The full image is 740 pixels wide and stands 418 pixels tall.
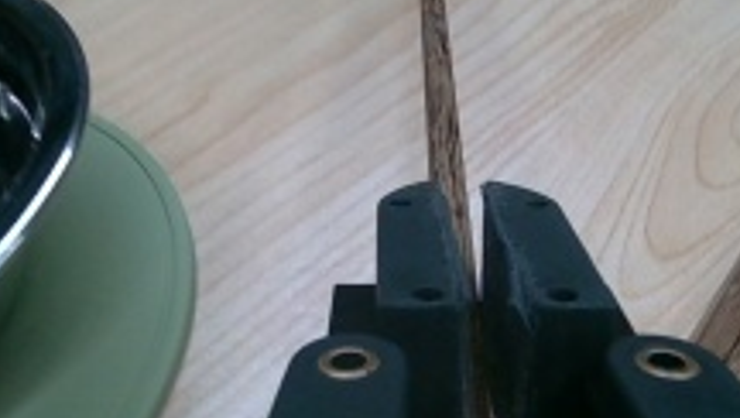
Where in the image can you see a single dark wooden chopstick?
(440, 87)

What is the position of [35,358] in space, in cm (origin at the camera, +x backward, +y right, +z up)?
(-15.5, -6.9, -3.1)

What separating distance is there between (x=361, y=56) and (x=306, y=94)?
24mm

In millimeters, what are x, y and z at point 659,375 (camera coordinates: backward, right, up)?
(-69, 27, -16)

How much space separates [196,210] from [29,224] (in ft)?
0.234

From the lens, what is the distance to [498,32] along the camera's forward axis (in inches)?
9.37

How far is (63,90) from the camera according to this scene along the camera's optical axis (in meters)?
0.139

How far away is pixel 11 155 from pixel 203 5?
0.109 meters

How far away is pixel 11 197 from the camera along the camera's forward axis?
0.397 ft

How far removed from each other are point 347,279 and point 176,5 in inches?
5.17

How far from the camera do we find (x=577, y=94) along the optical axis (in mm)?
217

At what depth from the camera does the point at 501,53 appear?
0.756 feet

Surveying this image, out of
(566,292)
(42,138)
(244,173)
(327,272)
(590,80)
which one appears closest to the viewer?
(566,292)

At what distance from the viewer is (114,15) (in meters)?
0.249

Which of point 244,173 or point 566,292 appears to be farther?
point 244,173

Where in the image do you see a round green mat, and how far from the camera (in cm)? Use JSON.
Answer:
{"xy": [97, 361], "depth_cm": 15.5}

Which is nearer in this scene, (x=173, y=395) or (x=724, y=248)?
(x=173, y=395)

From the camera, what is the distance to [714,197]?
18.8cm

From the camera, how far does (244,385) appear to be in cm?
15.5
